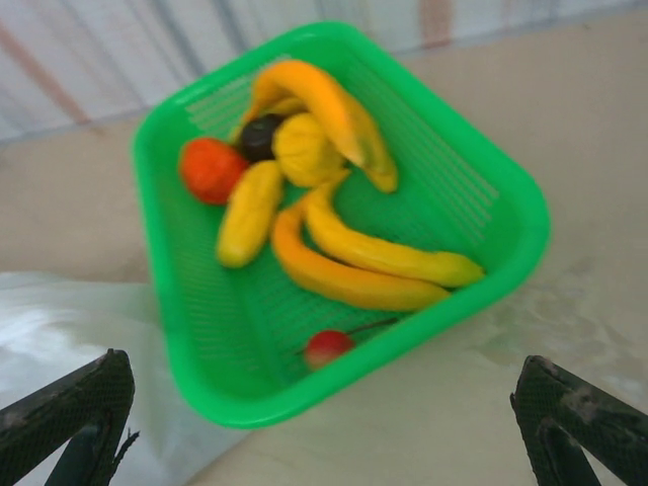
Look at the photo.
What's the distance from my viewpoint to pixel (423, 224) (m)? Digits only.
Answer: 0.370
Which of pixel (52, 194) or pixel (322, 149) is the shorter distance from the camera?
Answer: pixel (322, 149)
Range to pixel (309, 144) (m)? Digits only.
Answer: 0.384
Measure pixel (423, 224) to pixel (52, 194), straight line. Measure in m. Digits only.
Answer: 0.548
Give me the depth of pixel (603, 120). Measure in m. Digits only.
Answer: 0.379
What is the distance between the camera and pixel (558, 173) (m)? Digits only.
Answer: 0.362
